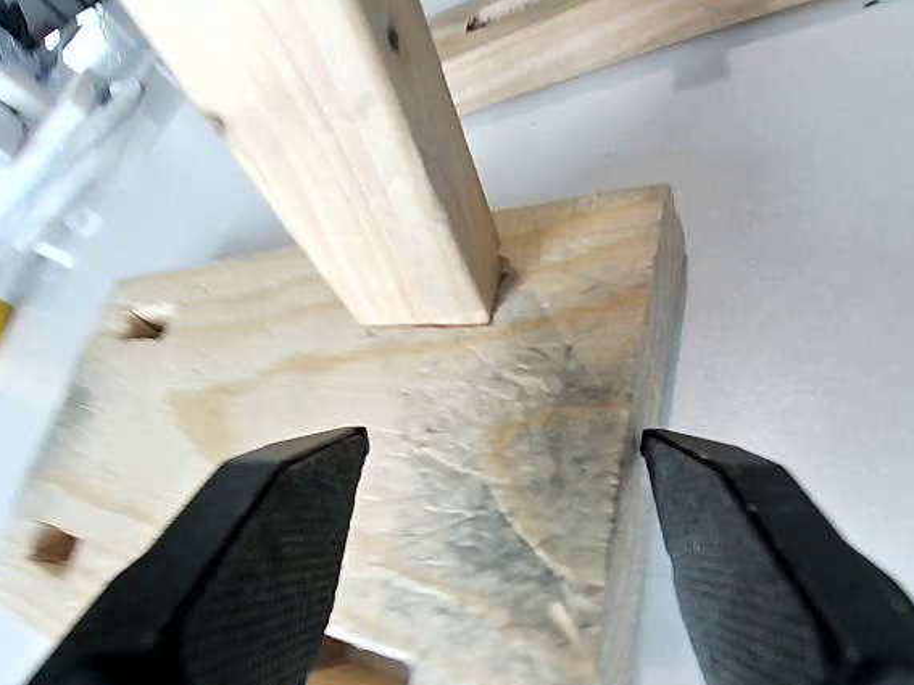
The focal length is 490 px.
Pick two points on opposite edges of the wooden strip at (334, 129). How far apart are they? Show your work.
Real span ≈ 5.0 cm
Opposite edges: (258, 186), (436, 55)
Span in pixels = √((436 - 258)² + (186 - 55)²) = 221 px
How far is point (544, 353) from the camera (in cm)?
11.5
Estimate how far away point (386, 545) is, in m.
0.11
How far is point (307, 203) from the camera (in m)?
0.12
